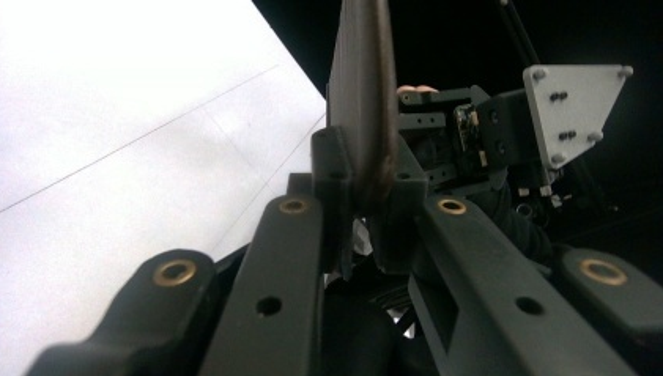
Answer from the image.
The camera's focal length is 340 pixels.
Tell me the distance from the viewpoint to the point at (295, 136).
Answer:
41.4 centimeters
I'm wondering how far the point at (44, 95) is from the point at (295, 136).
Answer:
24.8 centimeters
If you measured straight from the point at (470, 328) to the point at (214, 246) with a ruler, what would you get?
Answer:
22.0 centimeters
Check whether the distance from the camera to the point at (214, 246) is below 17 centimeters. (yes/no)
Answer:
no
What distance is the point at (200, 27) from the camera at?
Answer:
35.4 centimeters
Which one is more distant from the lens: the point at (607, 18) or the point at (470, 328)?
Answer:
the point at (607, 18)
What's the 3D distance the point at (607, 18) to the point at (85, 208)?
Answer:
128.9 centimeters
